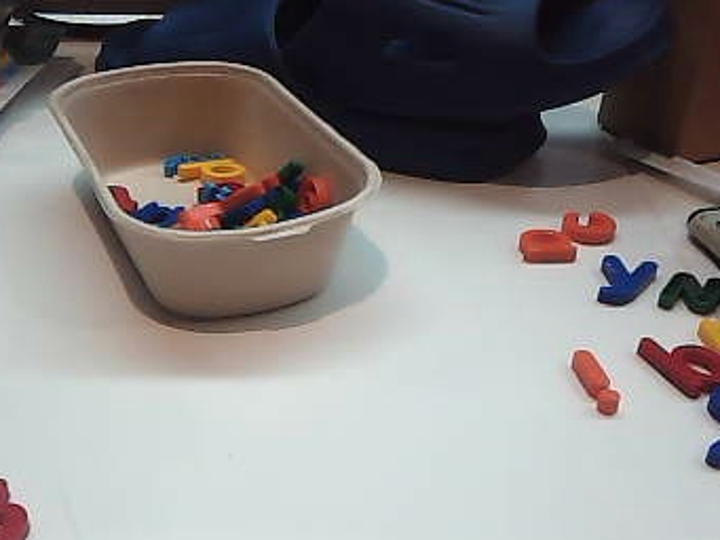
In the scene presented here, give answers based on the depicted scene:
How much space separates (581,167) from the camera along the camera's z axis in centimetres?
53.3

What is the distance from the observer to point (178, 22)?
55.6 cm

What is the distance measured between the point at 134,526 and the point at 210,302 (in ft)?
0.367

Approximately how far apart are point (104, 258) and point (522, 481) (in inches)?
8.48

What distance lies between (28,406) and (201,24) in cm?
28.4

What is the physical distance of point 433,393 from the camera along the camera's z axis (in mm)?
352

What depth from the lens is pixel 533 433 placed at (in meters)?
0.336

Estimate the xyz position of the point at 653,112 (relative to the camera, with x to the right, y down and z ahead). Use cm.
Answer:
(15.3, -8.2, 53.6)

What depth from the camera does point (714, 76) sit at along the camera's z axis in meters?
0.516

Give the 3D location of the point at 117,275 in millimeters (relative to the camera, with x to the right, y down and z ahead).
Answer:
(-106, 2, 414)

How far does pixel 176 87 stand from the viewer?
1.651 ft

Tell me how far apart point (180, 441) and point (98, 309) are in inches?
3.72

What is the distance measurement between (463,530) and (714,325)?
157 mm

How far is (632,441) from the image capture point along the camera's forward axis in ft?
1.102

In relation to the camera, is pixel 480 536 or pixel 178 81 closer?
pixel 480 536

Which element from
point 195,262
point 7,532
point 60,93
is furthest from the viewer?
point 60,93

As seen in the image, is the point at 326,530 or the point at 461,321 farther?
the point at 461,321

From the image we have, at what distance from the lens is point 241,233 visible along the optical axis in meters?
0.352

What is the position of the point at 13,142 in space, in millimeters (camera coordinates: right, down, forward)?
(-195, -73, 533)

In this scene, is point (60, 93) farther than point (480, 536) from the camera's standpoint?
Yes

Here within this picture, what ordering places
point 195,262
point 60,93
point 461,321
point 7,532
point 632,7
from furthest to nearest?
point 632,7, point 60,93, point 461,321, point 195,262, point 7,532

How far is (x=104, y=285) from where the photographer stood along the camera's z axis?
1.334ft

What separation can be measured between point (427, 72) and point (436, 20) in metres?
0.024
